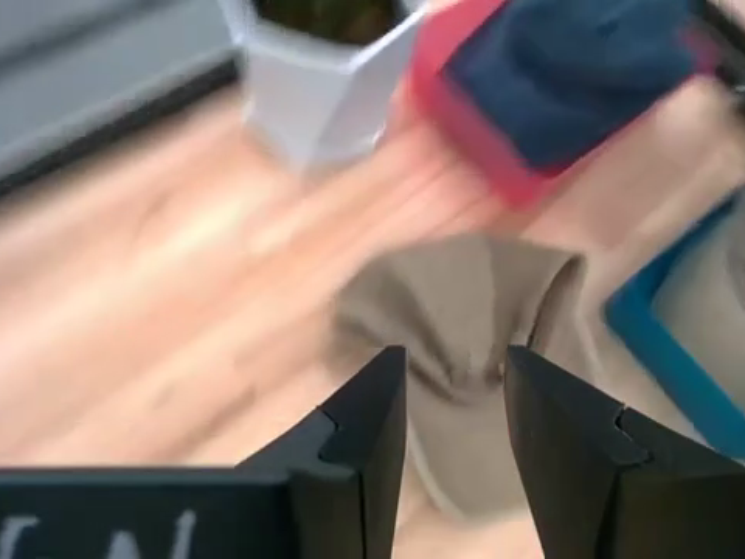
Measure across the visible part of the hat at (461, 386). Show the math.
True size ≈ 21.0 cm
Opposite edges: (457, 237), (465, 517)
Size in the image = sqrt((465 - 457)^2 + (517 - 237)^2) = 280 px
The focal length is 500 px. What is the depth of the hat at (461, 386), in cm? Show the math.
Depth = focal length * true size / size in the image = 500 * 21.0 / 280 = 37.5 cm
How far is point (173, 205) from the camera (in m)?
0.422
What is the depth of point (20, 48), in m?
0.446
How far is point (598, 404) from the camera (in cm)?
7.6
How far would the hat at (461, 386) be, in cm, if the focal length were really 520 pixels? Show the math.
Depth = focal length * true size / size in the image = 520 * 21.0 / 280 = 39.0 cm
